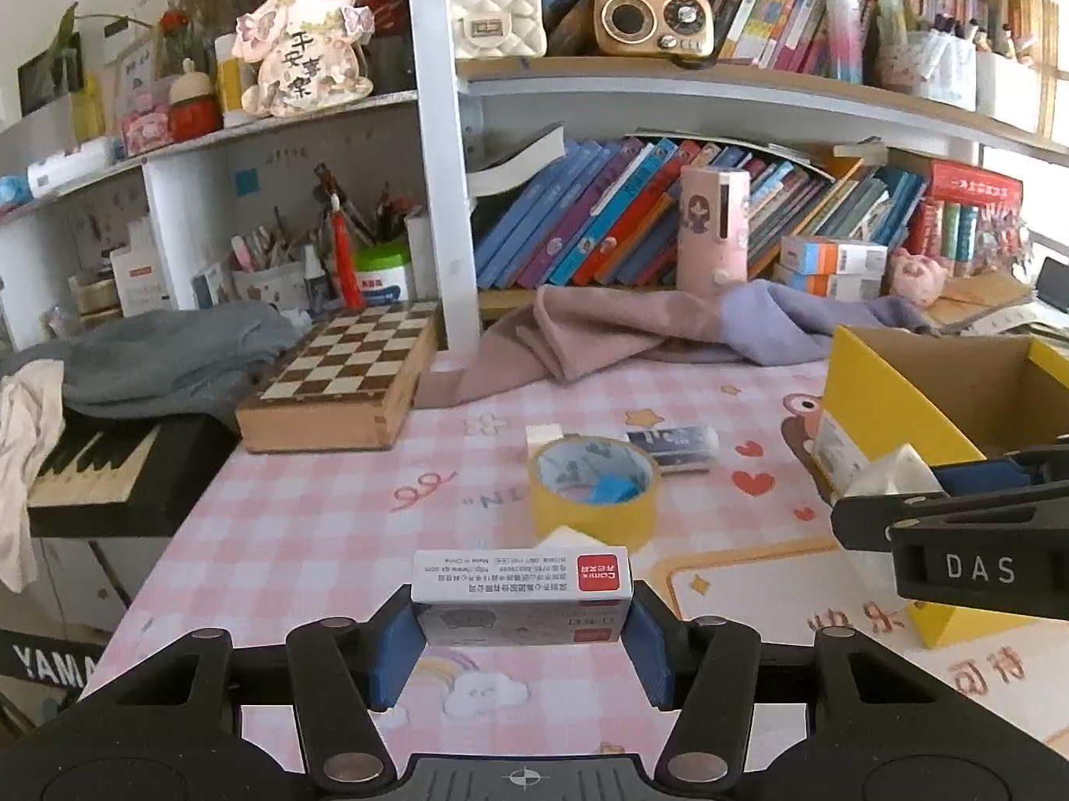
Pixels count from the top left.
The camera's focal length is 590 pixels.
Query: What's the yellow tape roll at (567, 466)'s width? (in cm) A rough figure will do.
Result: 8 centimeters
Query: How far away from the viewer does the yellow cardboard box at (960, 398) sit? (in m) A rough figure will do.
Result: 0.42 meters
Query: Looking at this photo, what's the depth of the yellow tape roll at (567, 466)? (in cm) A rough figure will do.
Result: 43 centimeters
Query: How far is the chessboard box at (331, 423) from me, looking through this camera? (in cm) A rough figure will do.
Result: 49 centimeters
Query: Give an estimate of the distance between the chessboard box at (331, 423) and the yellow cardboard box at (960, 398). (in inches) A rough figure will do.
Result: 22 inches
